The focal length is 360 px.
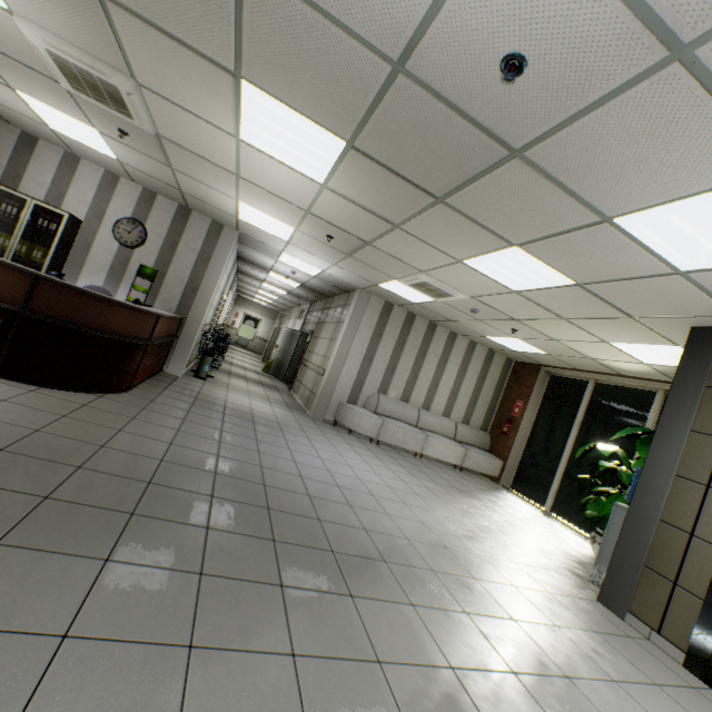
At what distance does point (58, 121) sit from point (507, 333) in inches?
331

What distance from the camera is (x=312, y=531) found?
3094 millimetres

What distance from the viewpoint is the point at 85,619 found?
5.13 feet

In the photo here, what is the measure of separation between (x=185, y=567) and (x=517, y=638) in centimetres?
245

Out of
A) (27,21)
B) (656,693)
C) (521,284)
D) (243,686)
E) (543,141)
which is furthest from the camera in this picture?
(521,284)

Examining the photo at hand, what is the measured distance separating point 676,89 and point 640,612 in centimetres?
454

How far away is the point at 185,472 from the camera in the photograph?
10.8 ft

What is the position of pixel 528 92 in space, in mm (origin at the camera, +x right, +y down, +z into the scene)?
(997, -1516, 2051)

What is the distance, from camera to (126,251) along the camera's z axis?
6957 mm

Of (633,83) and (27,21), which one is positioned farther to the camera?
(27,21)

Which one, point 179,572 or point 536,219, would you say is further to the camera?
point 536,219

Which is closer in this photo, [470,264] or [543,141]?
[543,141]

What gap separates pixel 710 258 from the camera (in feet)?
9.37

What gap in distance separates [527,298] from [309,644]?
4904mm

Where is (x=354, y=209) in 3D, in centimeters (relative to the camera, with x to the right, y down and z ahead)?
(-2, -181, 441)

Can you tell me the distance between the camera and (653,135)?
2.02 meters

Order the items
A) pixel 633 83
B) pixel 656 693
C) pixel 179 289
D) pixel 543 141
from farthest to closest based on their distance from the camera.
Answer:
1. pixel 179 289
2. pixel 656 693
3. pixel 543 141
4. pixel 633 83

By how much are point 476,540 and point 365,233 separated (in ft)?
14.1

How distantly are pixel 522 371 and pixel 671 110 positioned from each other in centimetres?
860

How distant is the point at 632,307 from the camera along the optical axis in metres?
4.20

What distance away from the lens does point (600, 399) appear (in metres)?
7.73

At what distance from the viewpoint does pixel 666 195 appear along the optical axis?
7.87 ft

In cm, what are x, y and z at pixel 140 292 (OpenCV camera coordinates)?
(-428, -127, 708)
